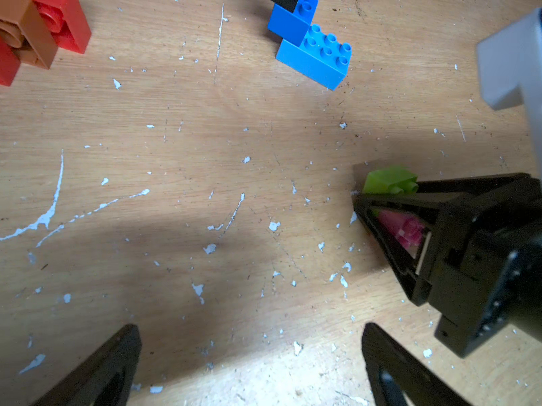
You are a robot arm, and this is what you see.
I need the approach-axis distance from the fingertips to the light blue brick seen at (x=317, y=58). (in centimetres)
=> 16.8 cm.
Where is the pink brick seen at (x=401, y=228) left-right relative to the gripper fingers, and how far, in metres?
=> 0.109 m to the right.
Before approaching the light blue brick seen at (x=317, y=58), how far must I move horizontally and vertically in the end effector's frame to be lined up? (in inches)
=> 2.5 in to the right, 4.2 in up.
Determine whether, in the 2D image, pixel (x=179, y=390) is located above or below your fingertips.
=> Below.
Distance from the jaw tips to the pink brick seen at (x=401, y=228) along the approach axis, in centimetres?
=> 7.3 cm.
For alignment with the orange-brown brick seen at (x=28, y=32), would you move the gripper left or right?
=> Left.
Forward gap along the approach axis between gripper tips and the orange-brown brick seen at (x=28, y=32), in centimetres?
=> 10.1 cm.
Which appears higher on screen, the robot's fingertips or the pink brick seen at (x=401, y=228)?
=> The pink brick seen at (x=401, y=228).
